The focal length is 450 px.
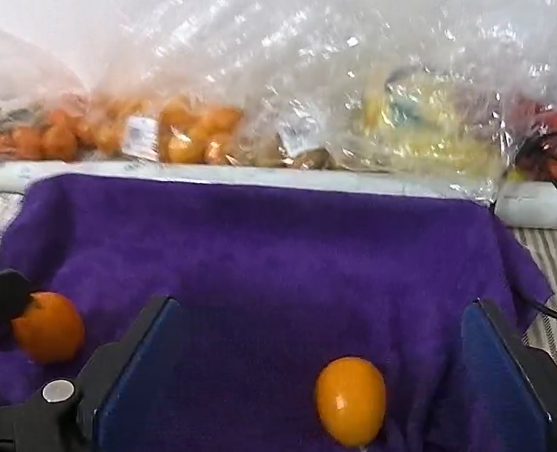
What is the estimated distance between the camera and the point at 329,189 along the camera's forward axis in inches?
11.57

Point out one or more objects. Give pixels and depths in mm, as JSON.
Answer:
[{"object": "oval kumquat", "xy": [351, 400], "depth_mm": 185}]

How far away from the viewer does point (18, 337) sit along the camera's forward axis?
0.738ft

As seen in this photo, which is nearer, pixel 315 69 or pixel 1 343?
pixel 1 343

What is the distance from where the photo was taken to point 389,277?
10.46 inches

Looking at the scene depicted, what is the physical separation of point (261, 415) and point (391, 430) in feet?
0.210

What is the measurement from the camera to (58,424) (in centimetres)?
6.8

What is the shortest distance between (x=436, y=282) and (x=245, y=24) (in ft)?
0.882

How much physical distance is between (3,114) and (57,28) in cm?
12.2

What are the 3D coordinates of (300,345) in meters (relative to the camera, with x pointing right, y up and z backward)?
(0.011, -0.066, -0.239)

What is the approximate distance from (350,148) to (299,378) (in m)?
0.167

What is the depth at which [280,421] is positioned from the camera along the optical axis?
0.677ft

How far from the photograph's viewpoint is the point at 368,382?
18.8 centimetres

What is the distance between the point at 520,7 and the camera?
0.267 metres

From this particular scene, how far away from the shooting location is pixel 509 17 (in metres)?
0.276

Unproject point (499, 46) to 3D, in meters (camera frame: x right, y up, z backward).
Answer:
(0.162, 0.131, -0.282)

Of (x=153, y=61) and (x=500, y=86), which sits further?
(x=153, y=61)

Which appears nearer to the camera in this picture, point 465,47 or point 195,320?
point 195,320
